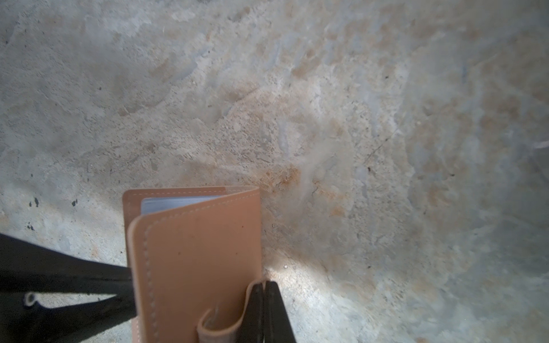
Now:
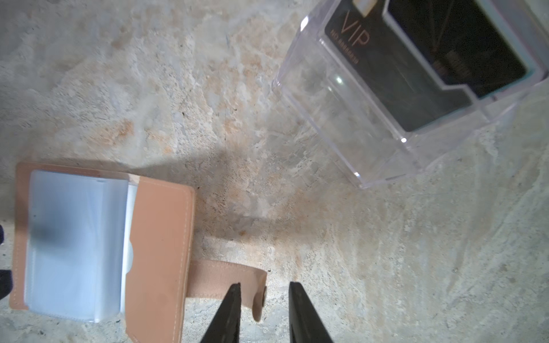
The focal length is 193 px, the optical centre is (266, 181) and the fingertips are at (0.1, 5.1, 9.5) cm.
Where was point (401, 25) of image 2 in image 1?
out of view
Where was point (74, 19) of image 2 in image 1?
[254, 41]
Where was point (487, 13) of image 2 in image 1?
out of view
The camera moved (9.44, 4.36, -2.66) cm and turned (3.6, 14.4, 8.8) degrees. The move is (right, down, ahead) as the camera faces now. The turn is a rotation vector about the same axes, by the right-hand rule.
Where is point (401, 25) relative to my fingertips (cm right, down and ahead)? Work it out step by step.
In image 1: out of view, so can't triangulate
Depth: about 9.9 cm
Right of the camera: about 7.0 cm
Down from the camera: about -7.5 cm
From the fingertips = (right, down, depth) - fingertips = (7.0, -7.5, 9.9) - (0.1, 5.1, 9.5) = (6.9, -12.6, 0.4) cm
If I closed now, would that point be between the fingertips? no
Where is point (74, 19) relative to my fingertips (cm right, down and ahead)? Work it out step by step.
In image 1: (254, 41)
Lens distortion: small
Corrected for the turn = (254, 41) rotated by (-3.6, -14.4, -8.8) degrees = (184, 58)
Parallax in x = 184 - 74 = 110 px
Pixels from centre = 184 - 266 = -82 px
Depth = (focal length * move right - pixels from centre * move ahead) / parallax = (193 * 9.44 - (-82) * (-2.66)) / 110 = (1821.92 - 218.12) / 110 = 1603.8 / 110 = 14.6 cm
Right of the camera: about -14.5 cm
Down from the camera: about -11.5 cm
From the fingertips = (right, down, depth) - fingertips = (-14.5, -11.5, 14.6) - (0.1, 5.1, 9.5) = (-14.6, -16.6, 5.1) cm
If I closed now, would that point be between the fingertips? no
